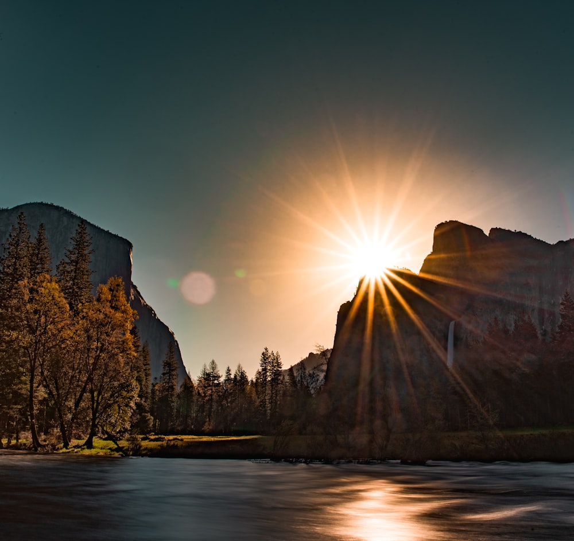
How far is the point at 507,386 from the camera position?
247ft

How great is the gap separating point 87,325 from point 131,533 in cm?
3501

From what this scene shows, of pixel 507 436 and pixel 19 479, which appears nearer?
pixel 19 479

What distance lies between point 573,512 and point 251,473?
2131 cm

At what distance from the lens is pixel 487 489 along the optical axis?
24438 mm

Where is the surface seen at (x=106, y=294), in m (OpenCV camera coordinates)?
(-17.55, 2.34, 45.03)

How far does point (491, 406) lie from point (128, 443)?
53.9 m

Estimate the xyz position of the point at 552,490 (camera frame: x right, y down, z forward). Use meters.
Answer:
(13.29, 11.03, 23.19)

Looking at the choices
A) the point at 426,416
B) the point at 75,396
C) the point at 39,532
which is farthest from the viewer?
the point at 426,416

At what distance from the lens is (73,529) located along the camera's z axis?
1163cm

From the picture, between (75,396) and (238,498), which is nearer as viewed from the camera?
(238,498)

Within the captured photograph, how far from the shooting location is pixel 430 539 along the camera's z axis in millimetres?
12070

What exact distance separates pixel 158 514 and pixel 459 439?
4462 centimetres

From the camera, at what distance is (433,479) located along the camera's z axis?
29859 mm

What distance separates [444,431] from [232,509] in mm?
60592

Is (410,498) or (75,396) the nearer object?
(410,498)

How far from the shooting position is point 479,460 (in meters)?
47.3

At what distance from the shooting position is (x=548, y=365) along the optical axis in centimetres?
7700

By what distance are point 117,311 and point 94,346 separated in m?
3.87

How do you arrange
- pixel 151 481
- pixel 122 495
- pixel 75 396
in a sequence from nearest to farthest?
pixel 122 495, pixel 151 481, pixel 75 396

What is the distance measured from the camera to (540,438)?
50094 mm

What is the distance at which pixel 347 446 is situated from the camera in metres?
51.3

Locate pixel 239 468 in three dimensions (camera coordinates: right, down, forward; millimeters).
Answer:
(-3772, 15774, 36906)
